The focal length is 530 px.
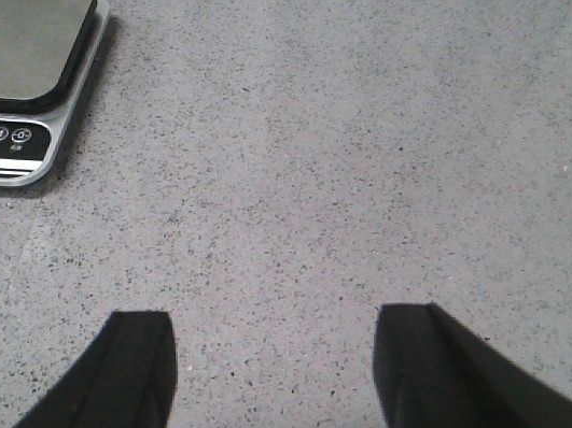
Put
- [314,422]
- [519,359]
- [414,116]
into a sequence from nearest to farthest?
1. [314,422]
2. [519,359]
3. [414,116]

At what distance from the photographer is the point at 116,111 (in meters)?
0.384

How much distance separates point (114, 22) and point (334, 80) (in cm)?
19.7

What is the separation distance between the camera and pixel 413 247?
1.092ft

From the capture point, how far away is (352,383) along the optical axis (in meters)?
0.278

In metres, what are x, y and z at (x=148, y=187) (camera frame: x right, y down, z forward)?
(-0.090, -0.017, 0.344)

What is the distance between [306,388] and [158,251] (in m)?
0.117

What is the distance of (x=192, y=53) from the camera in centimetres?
43.3

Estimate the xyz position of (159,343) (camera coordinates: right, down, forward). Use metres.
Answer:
(-0.023, 0.023, 0.096)

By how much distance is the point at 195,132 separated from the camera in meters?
0.378

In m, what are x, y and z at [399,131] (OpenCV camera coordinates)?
(0.083, -0.061, 0.395)

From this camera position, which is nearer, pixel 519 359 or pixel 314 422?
pixel 314 422

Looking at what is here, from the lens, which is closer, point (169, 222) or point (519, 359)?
point (519, 359)

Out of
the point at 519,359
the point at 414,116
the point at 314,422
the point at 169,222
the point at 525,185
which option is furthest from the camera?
the point at 414,116

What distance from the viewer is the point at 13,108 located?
1.109 ft

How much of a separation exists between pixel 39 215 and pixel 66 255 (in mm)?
36

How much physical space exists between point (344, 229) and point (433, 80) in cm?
17.5

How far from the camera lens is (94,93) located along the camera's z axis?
393mm

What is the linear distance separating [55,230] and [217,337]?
0.121 metres

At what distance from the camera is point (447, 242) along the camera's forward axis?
1.107ft

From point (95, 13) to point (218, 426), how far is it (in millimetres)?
327

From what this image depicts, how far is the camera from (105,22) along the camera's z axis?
417 mm
